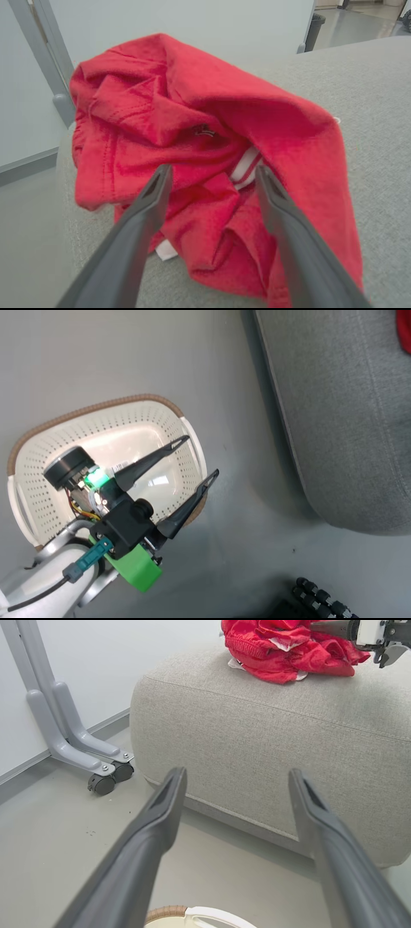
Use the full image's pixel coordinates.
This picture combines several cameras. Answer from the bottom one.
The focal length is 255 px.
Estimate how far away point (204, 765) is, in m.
0.44
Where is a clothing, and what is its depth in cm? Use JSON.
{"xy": [287, 635], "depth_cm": 36.0}
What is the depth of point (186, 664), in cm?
45.3
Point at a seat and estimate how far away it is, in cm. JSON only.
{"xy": [292, 740], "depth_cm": 35.9}
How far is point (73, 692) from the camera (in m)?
0.69
